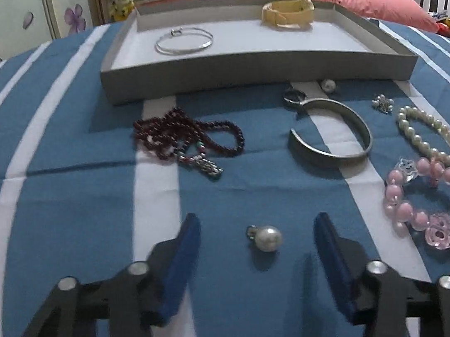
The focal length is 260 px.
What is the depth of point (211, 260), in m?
0.118
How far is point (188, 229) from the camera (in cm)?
10.7
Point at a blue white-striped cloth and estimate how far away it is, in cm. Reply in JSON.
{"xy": [47, 180], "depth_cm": 13.6}
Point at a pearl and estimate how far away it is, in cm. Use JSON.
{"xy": [267, 238], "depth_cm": 11.9}
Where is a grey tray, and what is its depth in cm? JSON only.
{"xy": [253, 63], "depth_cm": 19.9}
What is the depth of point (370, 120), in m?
0.201
